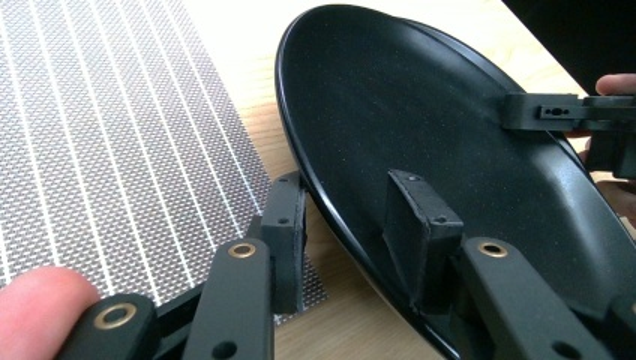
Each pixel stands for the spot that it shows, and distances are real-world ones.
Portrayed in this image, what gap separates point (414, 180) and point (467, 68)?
17.1 centimetres

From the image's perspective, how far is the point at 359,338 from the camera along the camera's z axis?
146 millimetres

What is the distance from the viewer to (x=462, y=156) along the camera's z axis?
20.6 centimetres

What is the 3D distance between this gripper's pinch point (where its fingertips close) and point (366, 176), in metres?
0.04

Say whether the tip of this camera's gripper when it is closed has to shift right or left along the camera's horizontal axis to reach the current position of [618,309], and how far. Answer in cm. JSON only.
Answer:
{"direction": "right", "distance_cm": 4.3}

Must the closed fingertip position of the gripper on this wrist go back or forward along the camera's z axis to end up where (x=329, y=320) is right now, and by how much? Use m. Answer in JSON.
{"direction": "forward", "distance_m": 0.031}

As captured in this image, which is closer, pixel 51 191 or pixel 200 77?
pixel 51 191

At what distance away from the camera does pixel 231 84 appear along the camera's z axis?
7.36 inches

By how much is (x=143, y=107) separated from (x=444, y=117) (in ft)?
0.58

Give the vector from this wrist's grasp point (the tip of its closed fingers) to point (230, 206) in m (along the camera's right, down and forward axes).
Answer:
(-0.050, 0.005, 0.037)

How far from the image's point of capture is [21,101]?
13.4 cm

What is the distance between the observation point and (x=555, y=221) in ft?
0.63

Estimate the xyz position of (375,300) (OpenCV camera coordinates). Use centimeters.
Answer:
(2.8, 5.9, 15.8)

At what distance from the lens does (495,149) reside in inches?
8.64

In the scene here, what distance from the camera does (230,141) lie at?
0.17m

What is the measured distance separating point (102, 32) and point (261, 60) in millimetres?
86

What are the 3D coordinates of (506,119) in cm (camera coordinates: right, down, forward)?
(12.8, -4.2, 22.0)

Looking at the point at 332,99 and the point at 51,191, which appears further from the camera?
the point at 332,99

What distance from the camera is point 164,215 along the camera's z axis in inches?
5.35

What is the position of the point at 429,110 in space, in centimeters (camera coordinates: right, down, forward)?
(7.2, -4.5, 20.9)

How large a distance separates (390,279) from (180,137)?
12.1cm

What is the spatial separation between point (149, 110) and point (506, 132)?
0.734 feet

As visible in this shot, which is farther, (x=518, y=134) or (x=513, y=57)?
(x=513, y=57)

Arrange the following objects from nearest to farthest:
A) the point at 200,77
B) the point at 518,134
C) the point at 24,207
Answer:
the point at 24,207
the point at 200,77
the point at 518,134

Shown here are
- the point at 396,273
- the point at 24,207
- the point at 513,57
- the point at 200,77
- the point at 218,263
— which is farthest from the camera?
the point at 513,57

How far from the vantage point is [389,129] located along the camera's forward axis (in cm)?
18.3

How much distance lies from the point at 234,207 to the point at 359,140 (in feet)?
0.23
